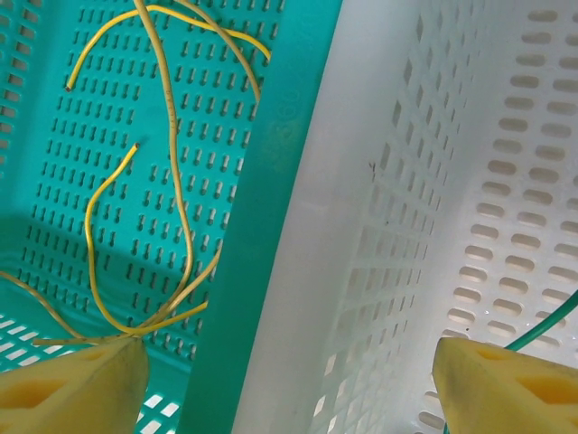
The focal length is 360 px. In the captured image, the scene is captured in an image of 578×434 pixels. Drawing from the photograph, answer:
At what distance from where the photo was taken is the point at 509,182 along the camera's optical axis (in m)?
0.150

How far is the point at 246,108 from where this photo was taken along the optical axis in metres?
0.194

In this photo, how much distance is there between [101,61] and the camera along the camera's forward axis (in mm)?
232

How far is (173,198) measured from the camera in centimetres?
20.7

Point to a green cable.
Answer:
(542,326)

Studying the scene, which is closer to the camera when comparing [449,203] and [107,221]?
[449,203]

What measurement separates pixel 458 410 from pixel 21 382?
9.5 cm

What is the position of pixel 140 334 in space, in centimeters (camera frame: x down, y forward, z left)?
(6.1, 18.9, 8.0)

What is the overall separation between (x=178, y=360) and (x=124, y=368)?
127 mm

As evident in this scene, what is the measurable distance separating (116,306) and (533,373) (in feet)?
0.695

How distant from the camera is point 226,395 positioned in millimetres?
79

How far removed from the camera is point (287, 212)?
0.075 meters

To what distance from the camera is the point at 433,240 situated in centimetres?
14.9

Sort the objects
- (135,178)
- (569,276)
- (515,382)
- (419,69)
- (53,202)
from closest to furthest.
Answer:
1. (515,382)
2. (419,69)
3. (569,276)
4. (135,178)
5. (53,202)

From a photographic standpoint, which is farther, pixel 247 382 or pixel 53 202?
pixel 53 202

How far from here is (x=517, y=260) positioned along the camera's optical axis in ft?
0.483

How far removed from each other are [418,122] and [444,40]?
27 mm

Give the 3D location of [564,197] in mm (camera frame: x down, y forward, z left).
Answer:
(-9, 143, -112)
